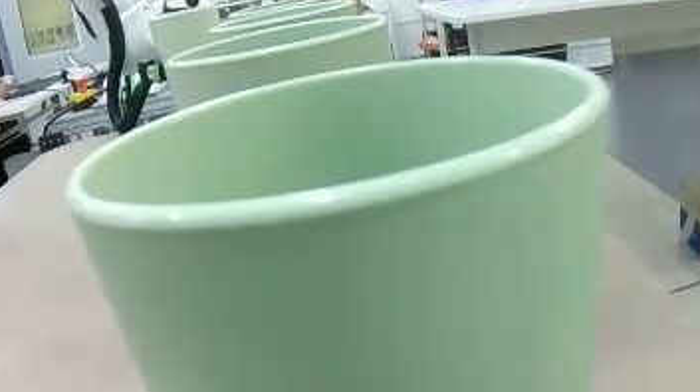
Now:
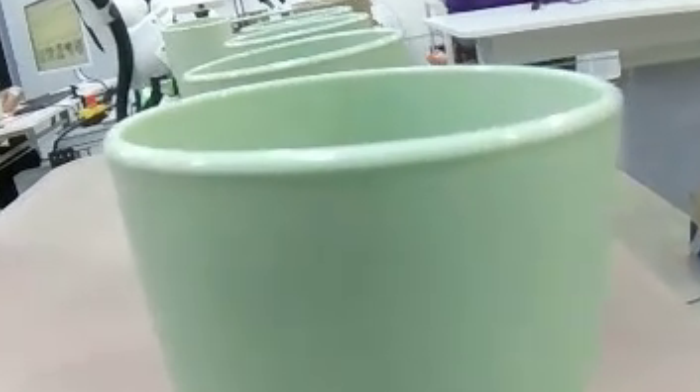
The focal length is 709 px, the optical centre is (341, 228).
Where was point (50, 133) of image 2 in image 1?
[40, 118]
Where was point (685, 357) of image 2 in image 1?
[684, 348]
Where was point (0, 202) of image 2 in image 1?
out of view
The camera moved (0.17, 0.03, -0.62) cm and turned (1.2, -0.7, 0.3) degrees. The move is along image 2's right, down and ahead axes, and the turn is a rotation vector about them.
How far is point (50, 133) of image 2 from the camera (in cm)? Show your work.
Same point in image 1: (40, 118)
Lens distortion: too large to triangulate
Depth ≈ 250.6 cm
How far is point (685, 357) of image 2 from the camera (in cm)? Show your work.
Same point in image 1: (684, 348)
Lens distortion: too large to triangulate
Depth ≈ 29.4 cm
